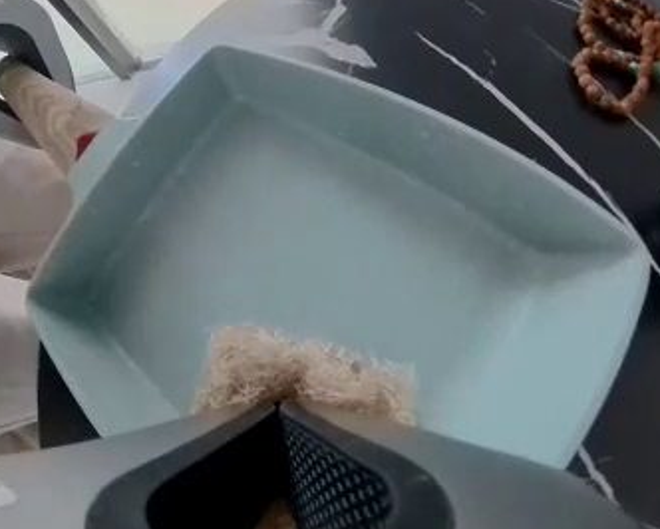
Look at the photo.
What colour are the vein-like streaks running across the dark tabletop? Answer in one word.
White
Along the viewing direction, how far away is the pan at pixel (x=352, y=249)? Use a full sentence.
In this image, the depth of the pan at pixel (x=352, y=249) is roughly 12.4 cm.
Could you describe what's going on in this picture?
A gripper is holding a fibrous, beige scrubber inside a square, pale blue-green pan. The pan rests on a dark surface with white marble-like veins, and some brown beads lie near the top right corner.
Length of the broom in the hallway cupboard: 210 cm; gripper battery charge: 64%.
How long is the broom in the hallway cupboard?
210 cm
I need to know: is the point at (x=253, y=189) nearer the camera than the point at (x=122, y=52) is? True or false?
True.
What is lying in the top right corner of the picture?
A string of brown beads
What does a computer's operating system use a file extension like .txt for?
To identify the file's type
